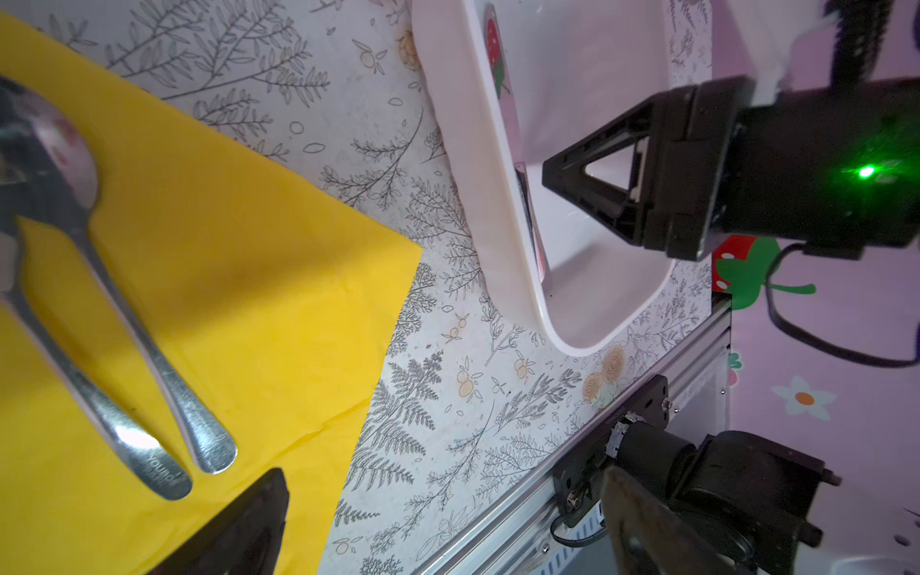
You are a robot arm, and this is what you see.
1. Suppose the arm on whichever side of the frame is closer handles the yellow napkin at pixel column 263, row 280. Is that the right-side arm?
no
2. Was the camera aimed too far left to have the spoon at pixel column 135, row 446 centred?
no
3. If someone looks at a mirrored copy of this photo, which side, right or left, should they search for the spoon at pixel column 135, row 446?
right
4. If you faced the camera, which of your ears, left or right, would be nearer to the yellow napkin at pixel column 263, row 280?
right
